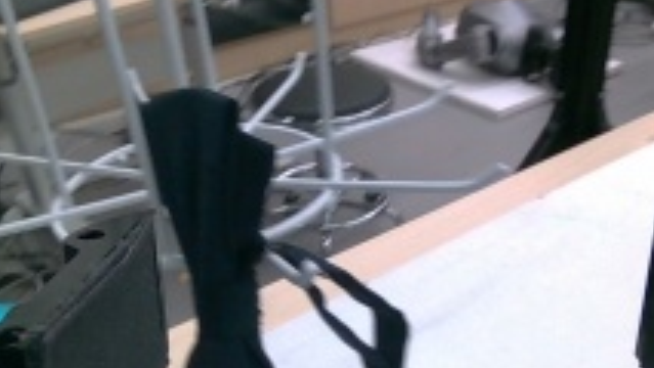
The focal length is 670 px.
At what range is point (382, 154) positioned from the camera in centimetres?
214.1

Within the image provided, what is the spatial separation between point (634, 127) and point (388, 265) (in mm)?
399

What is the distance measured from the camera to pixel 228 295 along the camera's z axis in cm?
17.0

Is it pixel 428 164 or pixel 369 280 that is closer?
pixel 369 280

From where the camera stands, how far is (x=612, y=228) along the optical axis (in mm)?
551

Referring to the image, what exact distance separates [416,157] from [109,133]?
3.594 feet

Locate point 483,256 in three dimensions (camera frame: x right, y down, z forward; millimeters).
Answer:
(125, 58, 528)

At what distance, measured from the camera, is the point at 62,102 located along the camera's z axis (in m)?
1.780

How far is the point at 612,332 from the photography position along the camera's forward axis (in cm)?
44.2

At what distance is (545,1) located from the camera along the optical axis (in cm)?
340.2

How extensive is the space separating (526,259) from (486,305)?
0.069 metres

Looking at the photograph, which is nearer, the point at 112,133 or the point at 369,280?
the point at 369,280

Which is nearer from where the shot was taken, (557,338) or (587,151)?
(557,338)

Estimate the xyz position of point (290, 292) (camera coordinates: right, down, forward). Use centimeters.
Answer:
(-2.8, 8.5, 51.7)

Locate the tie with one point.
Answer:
(225, 280)

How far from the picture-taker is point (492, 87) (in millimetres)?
2473

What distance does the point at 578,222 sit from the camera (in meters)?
0.563

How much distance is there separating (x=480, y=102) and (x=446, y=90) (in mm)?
146
